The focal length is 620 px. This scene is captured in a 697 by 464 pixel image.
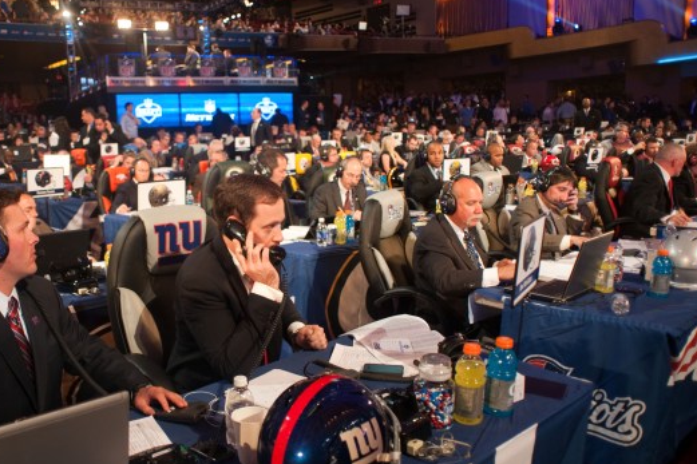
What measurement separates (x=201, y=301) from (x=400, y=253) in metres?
2.24

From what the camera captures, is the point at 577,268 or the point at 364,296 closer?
the point at 577,268

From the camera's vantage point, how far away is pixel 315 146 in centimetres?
1204

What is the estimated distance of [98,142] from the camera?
1154cm

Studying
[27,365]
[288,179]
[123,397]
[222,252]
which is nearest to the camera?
[123,397]

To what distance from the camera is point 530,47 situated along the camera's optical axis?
2315 cm

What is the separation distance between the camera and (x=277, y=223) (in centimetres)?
243

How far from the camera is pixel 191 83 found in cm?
1821

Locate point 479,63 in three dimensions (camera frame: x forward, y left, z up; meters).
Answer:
(25.79, -5.24, 6.82)

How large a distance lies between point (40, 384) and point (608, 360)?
2446 mm

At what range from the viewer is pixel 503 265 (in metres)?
3.51

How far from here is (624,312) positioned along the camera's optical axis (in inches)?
121

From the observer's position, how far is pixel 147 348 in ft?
9.52

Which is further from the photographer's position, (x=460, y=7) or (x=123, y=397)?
(x=460, y=7)

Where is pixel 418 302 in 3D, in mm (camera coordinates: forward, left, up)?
(3903, -420, -435)

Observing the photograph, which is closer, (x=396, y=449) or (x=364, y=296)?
(x=396, y=449)

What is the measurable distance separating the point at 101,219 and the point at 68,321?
510 centimetres

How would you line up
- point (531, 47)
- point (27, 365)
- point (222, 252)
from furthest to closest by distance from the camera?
point (531, 47)
point (222, 252)
point (27, 365)

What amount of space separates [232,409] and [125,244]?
54.6 inches

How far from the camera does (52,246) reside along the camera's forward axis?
3.63m

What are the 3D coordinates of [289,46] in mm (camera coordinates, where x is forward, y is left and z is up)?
(24792, 2384, 7471)

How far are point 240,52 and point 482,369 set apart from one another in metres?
23.2

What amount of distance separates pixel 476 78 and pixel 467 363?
25840 millimetres
